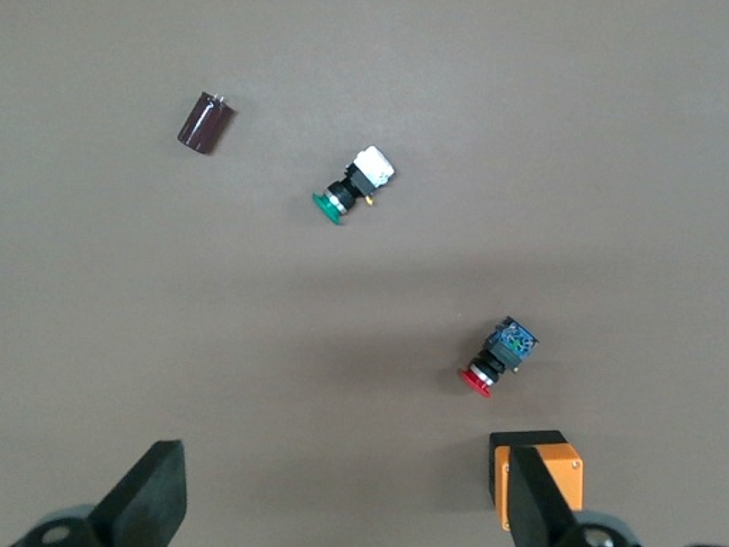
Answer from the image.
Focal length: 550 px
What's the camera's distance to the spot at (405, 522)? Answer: Roughly 23.6 inches.
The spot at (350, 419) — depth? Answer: Roughly 22.9 inches.
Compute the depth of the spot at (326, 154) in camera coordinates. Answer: Roughly 21.1 inches.
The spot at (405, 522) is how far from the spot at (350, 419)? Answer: Roughly 5.2 inches.
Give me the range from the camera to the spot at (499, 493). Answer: Roughly 21.4 inches.
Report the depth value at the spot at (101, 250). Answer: Roughly 22.0 inches.
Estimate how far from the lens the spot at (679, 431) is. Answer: Roughly 22.6 inches.
